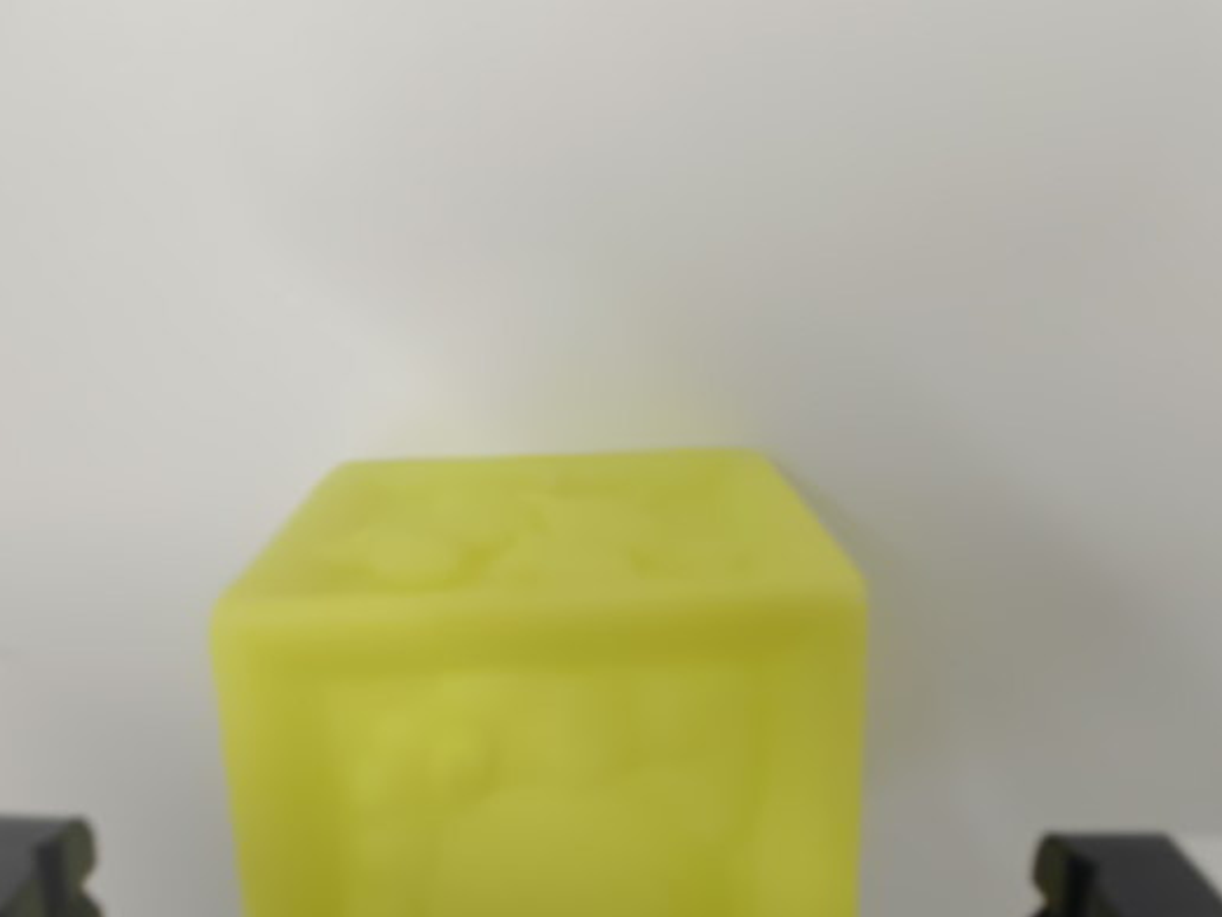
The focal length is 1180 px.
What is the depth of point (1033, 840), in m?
0.157
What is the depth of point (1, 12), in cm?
12.8
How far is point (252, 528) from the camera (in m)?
0.144
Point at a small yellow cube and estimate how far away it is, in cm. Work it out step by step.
Position in the image: (542, 700)
Opposite edges: (231, 777), (859, 777)
Apparent span = 859 − 231 = 628 px
Real span ≈ 5.3 cm
Distance = focal length × real span / apparent span = 1180 × 5.3 / 628 = 10.0 cm
